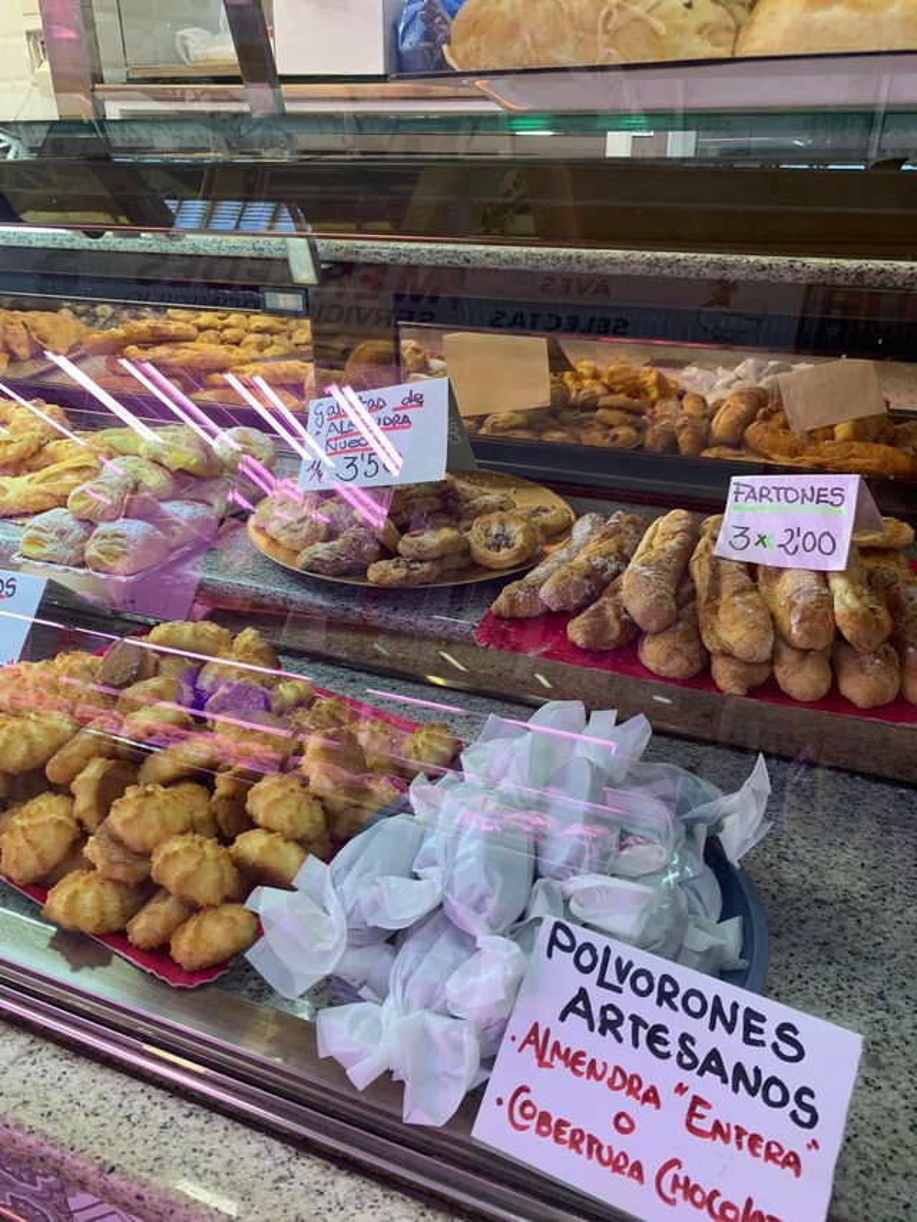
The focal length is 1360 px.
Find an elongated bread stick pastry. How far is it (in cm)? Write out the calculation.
Position in the image: (659, 570)
Edges: (644, 631), (679, 509)
Span in the image = sqrt((679 - 644)^2 + (631 - 509)^2) = 127 px
Physical span: about 10.8 cm
Distance from the camera = focal length * physical span / span in the image = 1360 * 10.8 / 127 = 115.7 cm
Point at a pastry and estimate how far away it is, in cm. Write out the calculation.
Position in the image: (730, 606)
Edges: (699, 540), (758, 664)
Span in the image = sqrt((758 - 699)^2 + (664 - 540)^2) = 137 px
Physical span: about 11.1 cm
Distance from the camera = focal length * physical span / span in the image = 1360 * 11.1 / 137 = 110.2 cm
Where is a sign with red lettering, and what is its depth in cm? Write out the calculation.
Position in the image: (666, 1086)
Edges: (506, 1032), (838, 1146)
Span in the image = sqrt((838 - 506)^2 + (1146 - 1032)^2) = 351 px
Physical span: about 21.1 cm
Distance from the camera = focal length * physical span / span in the image = 1360 * 21.1 / 351 = 81.8 cm
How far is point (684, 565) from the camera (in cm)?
117.1
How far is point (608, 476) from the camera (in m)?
1.457
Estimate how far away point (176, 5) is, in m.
1.073
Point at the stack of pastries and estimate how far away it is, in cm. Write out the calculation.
Position in the image: (410, 532)
Edges: (255, 529), (568, 529)
Span in the image = 568 - 255 = 313 px
Physical span: about 30.1 cm
Distance from the camera = focal length * physical span / span in the image = 1360 * 30.1 / 313 = 130.8 cm
